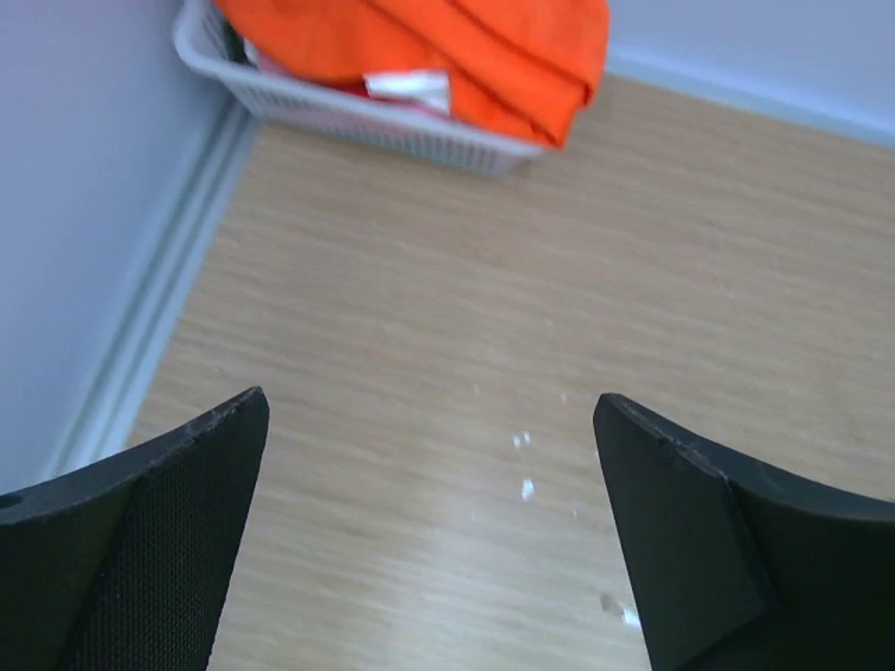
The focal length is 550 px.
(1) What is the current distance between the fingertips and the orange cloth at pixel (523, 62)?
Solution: 0.381m
